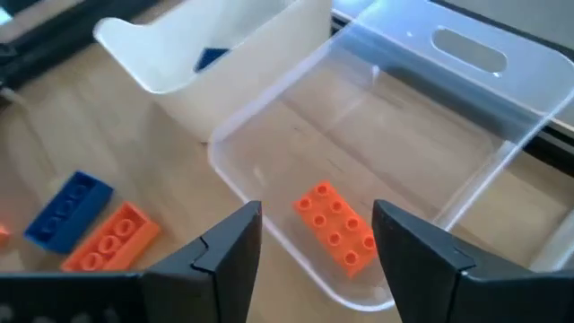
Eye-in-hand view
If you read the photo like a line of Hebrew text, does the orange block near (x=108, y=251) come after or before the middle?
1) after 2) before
1
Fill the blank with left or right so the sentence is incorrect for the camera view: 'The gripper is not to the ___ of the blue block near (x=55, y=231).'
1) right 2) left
1
